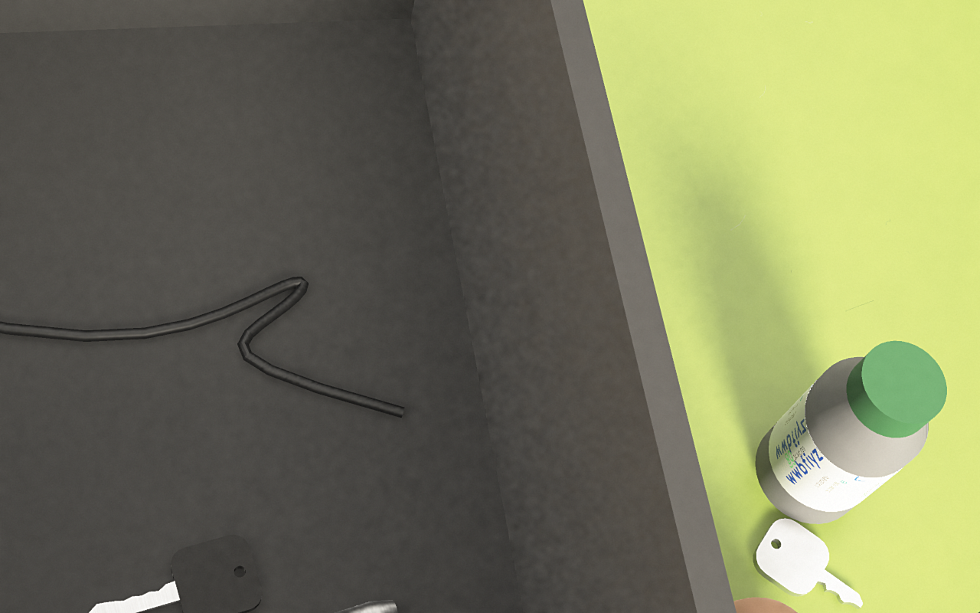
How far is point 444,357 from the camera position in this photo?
0.557 meters

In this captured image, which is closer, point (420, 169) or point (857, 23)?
point (420, 169)

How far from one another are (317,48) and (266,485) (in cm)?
19.1

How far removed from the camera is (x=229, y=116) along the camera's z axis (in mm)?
587

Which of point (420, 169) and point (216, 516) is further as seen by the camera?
point (420, 169)

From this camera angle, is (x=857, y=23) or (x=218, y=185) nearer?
(x=218, y=185)

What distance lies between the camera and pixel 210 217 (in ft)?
1.855

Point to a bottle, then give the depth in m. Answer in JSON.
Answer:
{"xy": [850, 432], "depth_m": 0.500}

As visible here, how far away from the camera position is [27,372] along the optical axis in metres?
0.525

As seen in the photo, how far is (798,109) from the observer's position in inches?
25.37

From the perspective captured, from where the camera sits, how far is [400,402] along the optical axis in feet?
1.790

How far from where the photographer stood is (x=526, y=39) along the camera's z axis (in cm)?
45.6

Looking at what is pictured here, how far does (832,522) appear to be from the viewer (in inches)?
22.01

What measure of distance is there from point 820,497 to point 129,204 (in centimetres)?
28.0

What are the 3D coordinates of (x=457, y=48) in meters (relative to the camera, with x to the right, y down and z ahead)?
(-0.012, -0.095, 0.546)

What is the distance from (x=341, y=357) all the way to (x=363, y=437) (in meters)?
0.032

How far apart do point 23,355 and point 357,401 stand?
4.73 inches

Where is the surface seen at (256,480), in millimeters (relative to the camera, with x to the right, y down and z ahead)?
(-83, 61, 522)
